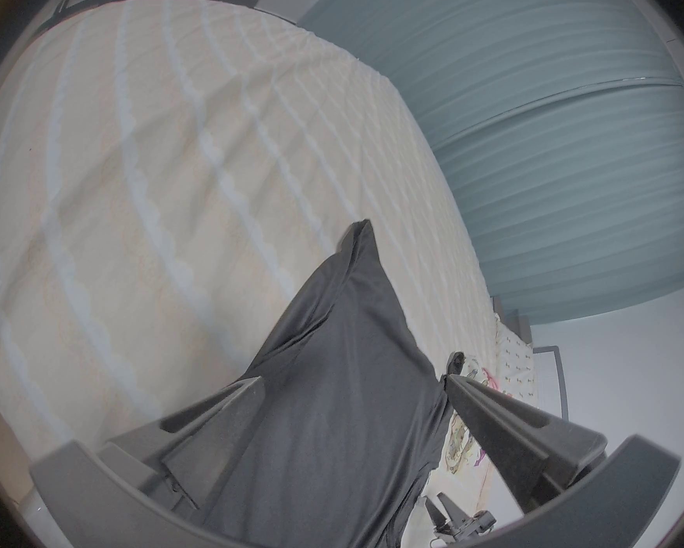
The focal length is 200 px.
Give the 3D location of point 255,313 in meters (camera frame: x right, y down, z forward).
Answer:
(-0.075, 0.034, 0.166)

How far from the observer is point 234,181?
0.579 ft

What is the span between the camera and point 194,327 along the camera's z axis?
5.09 inches

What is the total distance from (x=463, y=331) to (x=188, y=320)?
679mm

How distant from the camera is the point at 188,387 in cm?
11.4

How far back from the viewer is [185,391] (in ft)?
0.366

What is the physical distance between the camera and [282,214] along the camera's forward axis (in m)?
0.209

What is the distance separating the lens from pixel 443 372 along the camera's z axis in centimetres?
40.1

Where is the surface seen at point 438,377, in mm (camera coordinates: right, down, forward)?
(208, 224, 379)

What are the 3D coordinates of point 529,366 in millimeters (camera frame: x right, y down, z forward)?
(1233, 602, 936)

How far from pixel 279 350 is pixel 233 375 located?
45mm

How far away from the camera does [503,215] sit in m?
1.108

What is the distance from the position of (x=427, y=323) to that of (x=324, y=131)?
40.4 cm

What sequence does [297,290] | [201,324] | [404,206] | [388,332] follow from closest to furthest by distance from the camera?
1. [201,324]
2. [297,290]
3. [388,332]
4. [404,206]

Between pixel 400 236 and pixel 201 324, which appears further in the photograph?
pixel 400 236

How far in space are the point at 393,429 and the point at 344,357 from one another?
15.3cm

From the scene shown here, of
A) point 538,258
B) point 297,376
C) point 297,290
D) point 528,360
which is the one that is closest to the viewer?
point 297,376

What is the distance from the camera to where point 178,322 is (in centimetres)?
12.2

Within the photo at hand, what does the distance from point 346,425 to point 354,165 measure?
15.14 inches

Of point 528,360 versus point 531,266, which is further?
point 531,266

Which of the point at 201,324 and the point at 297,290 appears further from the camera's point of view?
the point at 297,290

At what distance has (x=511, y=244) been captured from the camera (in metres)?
1.158
